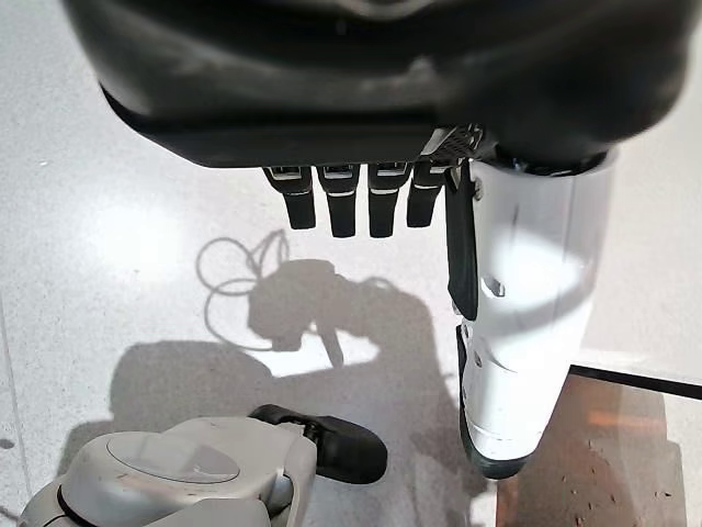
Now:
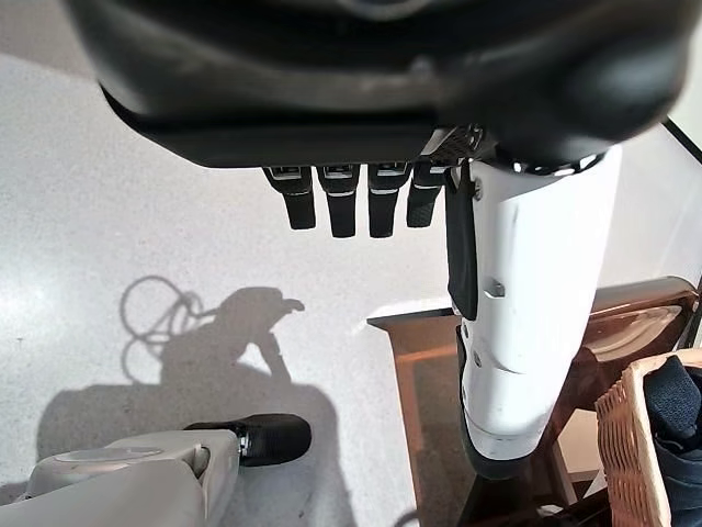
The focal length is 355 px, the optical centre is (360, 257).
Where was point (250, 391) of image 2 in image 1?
[333, 387]
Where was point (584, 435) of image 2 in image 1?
out of view
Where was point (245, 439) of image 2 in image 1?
[317, 441]
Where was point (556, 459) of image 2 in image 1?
out of view
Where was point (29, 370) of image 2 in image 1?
[136, 303]
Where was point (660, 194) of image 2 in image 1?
out of view
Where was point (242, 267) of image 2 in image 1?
[353, 251]
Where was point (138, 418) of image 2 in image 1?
[220, 381]
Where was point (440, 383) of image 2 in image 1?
[552, 449]
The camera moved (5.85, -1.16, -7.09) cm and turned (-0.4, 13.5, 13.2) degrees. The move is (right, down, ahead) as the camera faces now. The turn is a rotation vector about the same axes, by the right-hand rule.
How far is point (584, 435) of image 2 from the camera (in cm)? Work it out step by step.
In image 1: out of view, so can't triangulate
Estimated depth ≈ 64.0 cm
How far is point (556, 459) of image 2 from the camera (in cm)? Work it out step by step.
In image 1: out of view, so can't triangulate
Estimated depth ≈ 68.3 cm
